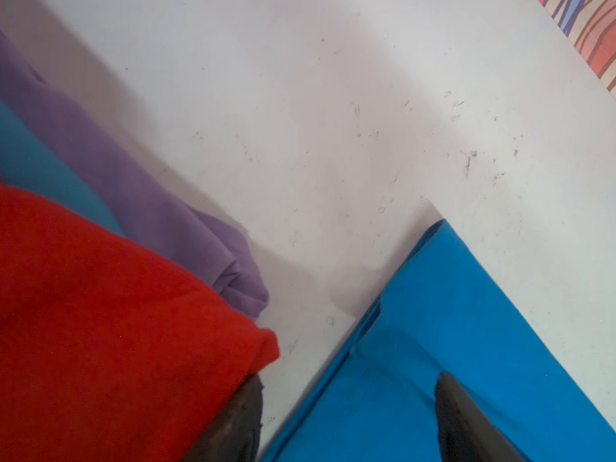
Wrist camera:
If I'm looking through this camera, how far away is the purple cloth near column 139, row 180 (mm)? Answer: Estimated at 134 mm.
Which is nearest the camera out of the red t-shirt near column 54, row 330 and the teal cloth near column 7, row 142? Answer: The red t-shirt, it seems.
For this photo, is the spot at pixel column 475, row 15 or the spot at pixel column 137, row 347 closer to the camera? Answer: The nearer one is the spot at pixel column 137, row 347.
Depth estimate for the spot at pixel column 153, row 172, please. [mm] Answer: Looks like 148 mm.
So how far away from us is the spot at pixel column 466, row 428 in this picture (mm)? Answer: Depth: 66 mm.
